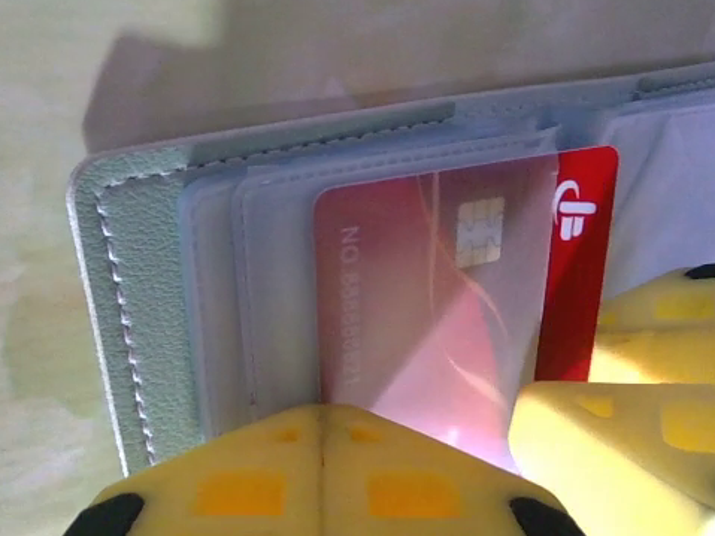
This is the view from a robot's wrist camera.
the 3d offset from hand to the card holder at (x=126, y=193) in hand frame left 2 cm, up 4 cm, back 1 cm
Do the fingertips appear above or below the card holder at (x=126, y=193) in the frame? below
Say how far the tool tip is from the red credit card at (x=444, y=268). about 3 cm
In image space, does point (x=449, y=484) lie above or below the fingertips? below
